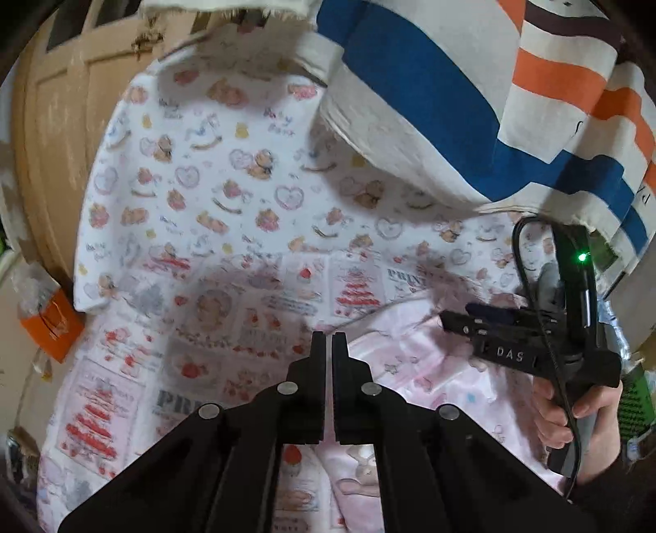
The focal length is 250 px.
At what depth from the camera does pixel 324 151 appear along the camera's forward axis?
240 mm

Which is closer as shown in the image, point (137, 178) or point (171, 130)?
point (171, 130)

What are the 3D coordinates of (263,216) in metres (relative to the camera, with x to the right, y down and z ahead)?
(-0.078, -0.070, 0.297)

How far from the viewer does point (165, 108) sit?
0.626ft

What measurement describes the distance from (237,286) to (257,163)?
0.461ft

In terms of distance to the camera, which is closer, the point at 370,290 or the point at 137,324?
the point at 137,324

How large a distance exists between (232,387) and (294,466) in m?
0.063

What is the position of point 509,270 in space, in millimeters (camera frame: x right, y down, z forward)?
(316, -6, 353)

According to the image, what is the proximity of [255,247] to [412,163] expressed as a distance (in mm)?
229

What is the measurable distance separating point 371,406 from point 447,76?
205 mm

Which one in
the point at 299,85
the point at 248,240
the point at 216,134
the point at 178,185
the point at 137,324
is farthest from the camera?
the point at 248,240

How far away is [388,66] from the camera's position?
129mm

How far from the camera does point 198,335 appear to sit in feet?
0.511

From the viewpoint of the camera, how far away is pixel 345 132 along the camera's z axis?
178 mm

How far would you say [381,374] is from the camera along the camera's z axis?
0.172 meters

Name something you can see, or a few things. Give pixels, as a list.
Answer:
- wooden door (53, 123)

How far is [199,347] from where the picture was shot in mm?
150

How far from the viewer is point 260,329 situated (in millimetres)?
177
